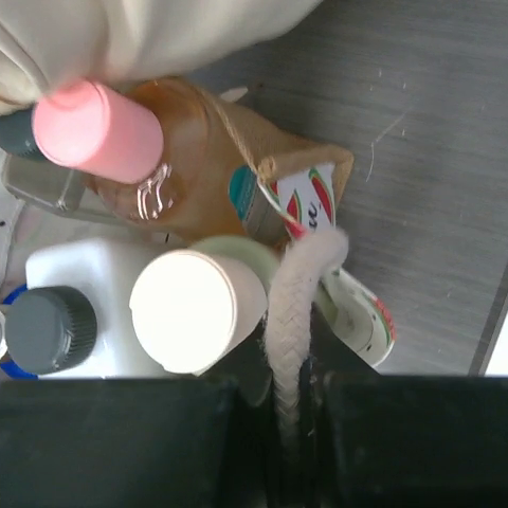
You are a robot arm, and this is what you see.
Q: Depth estimate for the pink cap, please. No need to be exact. Answer in a sentence.
A: From where the picture was taken, the pink cap is about 13 cm away.
Q: Find the true width of the pink cap. No need to be exact. Answer in a sentence.
A: Side to side, the width of the pink cap is about 3 cm.
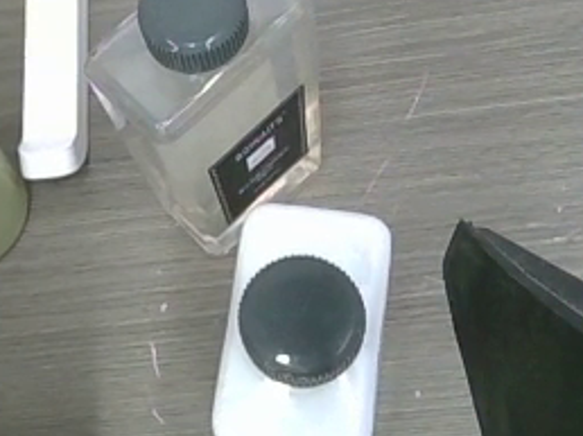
Q: Depth estimate for the white bottle at (297, 389), please. No need to be exact. Answer in a sentence.
A: From where the picture was taken, the white bottle at (297, 389) is about 25 cm away.
Q: Find the true width of the black cap at (301, 310). No need to be exact. Answer in a sentence.
A: Side to side, the width of the black cap at (301, 310) is about 3 cm.
